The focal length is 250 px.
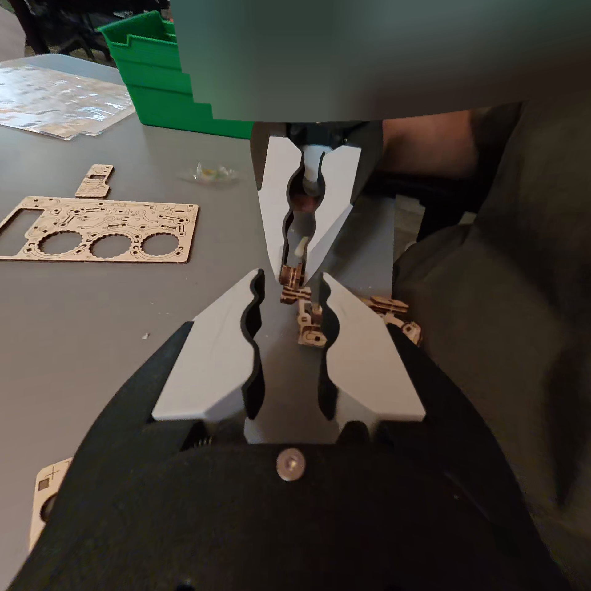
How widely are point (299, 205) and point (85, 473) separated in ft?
0.737

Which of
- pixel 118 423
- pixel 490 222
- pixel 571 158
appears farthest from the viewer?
pixel 490 222

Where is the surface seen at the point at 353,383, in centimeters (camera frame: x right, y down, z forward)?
(1.7, 2.5, 7.1)

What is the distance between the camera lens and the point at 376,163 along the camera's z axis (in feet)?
0.552

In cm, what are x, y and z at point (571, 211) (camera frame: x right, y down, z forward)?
(15.7, -4.8, 14.1)

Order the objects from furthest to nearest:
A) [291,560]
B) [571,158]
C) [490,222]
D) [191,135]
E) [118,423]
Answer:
1. [191,135]
2. [490,222]
3. [571,158]
4. [118,423]
5. [291,560]

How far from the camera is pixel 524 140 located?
0.190 meters

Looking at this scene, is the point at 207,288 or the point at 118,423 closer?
the point at 118,423

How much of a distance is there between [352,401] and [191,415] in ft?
0.138

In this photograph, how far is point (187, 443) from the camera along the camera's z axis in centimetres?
5.7

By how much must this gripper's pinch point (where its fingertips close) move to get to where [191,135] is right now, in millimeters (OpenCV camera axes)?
(-162, -235, 233)

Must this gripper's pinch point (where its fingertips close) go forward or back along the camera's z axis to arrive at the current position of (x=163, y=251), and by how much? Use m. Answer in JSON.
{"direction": "forward", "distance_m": 0.083}

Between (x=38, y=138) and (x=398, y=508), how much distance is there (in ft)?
1.674

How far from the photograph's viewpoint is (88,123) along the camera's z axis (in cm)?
36.3

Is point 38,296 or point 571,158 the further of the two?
point 38,296

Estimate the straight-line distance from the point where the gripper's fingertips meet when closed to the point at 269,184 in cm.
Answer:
6.8

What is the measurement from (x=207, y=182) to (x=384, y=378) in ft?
1.065

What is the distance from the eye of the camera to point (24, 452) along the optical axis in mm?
135

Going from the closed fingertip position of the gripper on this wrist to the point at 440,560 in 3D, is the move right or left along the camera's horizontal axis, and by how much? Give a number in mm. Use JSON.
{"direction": "right", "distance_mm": 23}

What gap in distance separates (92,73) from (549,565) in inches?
31.28

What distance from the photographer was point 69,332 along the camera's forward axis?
6.96 inches

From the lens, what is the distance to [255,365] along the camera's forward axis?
7.6 centimetres

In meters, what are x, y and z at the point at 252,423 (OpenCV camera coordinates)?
(-0.028, 0.082, 0.158)

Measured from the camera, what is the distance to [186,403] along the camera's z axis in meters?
0.065

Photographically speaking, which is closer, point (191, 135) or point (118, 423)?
point (118, 423)

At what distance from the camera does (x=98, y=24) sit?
3421 millimetres

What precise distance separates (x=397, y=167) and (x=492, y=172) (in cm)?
10.7
